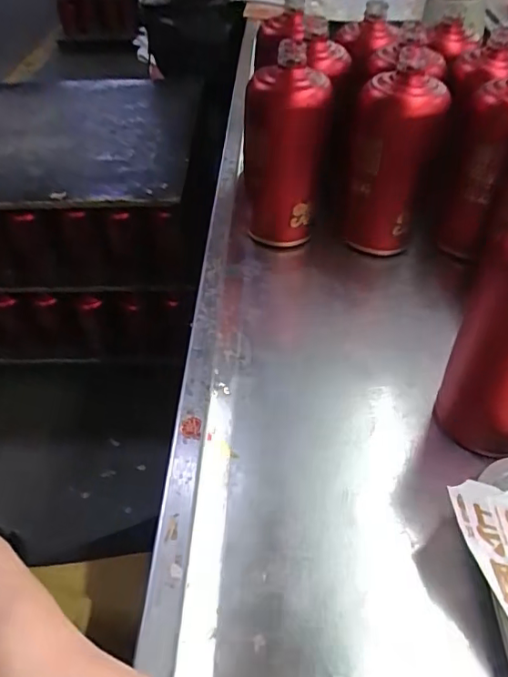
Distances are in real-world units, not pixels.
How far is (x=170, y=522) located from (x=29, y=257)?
0.962m

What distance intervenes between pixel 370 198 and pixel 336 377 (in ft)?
0.663

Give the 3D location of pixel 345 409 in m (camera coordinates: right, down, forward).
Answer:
(0.073, 0.057, 0.426)

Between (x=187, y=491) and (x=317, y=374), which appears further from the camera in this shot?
(x=317, y=374)

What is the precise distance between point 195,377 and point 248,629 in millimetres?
195

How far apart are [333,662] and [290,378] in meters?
0.211

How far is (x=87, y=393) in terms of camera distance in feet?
3.888

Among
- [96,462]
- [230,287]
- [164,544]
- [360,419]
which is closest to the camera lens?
[164,544]

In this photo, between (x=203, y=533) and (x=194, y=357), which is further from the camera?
(x=194, y=357)

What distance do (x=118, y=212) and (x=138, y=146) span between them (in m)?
0.171

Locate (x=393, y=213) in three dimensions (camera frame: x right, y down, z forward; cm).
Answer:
(14.4, -12.9, 55.4)

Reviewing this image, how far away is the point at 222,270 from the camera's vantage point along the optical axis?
544 millimetres

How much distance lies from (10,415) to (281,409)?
95.4 centimetres

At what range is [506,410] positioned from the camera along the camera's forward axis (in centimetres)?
36.9

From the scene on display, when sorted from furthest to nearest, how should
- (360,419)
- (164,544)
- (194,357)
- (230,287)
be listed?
(230,287) > (194,357) > (360,419) > (164,544)

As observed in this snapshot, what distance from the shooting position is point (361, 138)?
519mm

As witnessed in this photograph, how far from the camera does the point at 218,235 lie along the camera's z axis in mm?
593

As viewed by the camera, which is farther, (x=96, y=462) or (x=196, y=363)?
(x=96, y=462)

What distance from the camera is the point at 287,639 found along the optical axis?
1.019 ft

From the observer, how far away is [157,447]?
1.170 m

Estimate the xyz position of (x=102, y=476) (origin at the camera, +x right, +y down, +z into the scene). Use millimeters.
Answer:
(-333, 303, 1177)

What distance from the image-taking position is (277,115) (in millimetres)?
523

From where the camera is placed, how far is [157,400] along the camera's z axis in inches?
45.28
